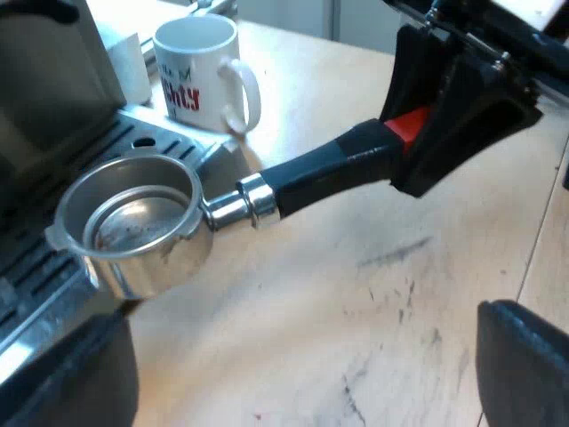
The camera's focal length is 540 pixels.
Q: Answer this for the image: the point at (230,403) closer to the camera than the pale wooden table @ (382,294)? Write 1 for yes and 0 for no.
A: 1
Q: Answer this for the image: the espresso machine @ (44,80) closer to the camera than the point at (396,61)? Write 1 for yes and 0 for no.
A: 0
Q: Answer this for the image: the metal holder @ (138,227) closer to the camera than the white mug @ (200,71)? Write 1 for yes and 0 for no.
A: 1
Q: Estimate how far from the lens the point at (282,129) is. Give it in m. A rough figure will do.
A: 0.56 m
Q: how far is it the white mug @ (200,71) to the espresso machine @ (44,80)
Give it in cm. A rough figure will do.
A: 14 cm
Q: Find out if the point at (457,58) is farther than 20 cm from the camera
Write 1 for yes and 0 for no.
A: 1
